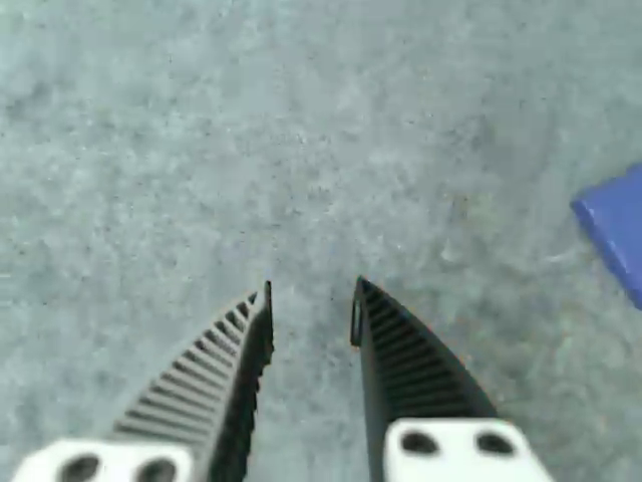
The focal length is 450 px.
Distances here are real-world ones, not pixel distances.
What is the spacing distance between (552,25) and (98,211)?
196mm

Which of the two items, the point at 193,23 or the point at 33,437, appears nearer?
the point at 33,437

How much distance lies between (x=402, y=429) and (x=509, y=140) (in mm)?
137

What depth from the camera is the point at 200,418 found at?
0.081 m

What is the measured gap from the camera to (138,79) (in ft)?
0.596

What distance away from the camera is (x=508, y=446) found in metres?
0.074

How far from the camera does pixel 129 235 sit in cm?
16.8

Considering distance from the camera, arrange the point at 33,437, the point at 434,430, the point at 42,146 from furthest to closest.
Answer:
the point at 42,146
the point at 33,437
the point at 434,430

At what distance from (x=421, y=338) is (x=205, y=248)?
0.305 ft

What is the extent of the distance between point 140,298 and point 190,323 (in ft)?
0.066

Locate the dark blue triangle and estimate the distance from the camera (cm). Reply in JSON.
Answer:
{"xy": [614, 227], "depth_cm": 16.1}

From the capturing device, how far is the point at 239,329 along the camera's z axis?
0.355ft

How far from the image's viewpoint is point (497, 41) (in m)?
0.186

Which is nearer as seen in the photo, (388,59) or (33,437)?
(33,437)

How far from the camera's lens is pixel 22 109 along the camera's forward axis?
0.179 metres

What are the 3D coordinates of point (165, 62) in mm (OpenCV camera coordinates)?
(-62, -72, 183)

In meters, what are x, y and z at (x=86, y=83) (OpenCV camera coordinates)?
(-0.093, -0.063, 0.181)

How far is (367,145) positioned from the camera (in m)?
0.176
